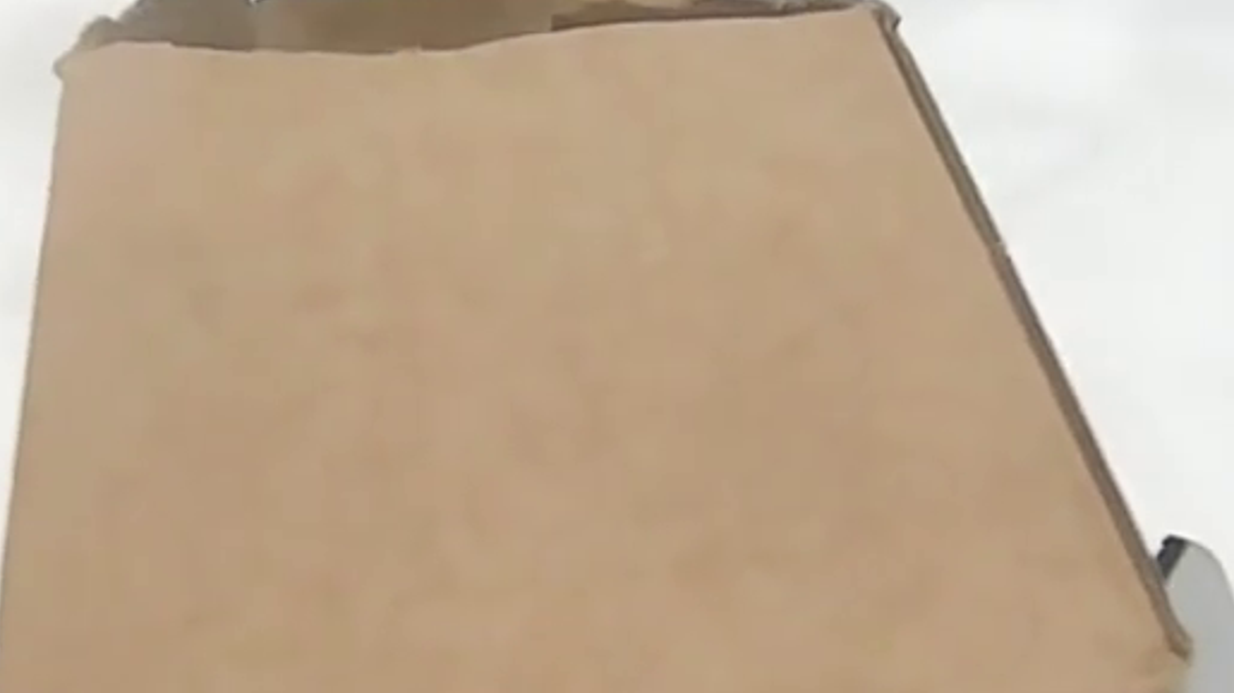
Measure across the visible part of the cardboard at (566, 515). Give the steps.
Actual size ≈ 8.6 cm
Endpoints: (19, 466), (1150, 568)
Apparent size = √((1150 - 19)² + (568 - 466)²) = 1136 px
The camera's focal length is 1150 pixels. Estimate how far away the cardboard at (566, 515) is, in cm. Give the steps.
Distance from the camera = focal length × actual size / apparent size = 1150 × 8.6 / 1136 = 8.7 cm
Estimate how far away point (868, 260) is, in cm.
9.8
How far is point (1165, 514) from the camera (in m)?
0.180
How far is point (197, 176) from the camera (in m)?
0.105
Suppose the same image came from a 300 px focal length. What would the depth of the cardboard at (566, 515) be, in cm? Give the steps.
Distance from the camera = focal length × actual size / apparent size = 300 × 8.6 / 1136 = 2.3 cm
